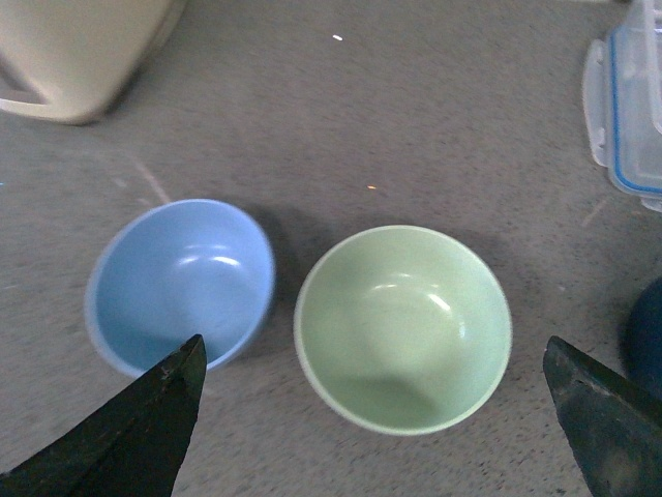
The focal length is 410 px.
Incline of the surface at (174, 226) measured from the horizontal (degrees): 67
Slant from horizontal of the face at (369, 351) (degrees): 3
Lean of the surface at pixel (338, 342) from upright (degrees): 26
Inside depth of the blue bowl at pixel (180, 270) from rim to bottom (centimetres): 5.4
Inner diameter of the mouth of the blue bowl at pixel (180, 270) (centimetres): 12.4
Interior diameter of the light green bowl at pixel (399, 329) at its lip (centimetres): 12.6
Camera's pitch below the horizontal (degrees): 63
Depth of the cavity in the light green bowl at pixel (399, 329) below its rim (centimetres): 5.8
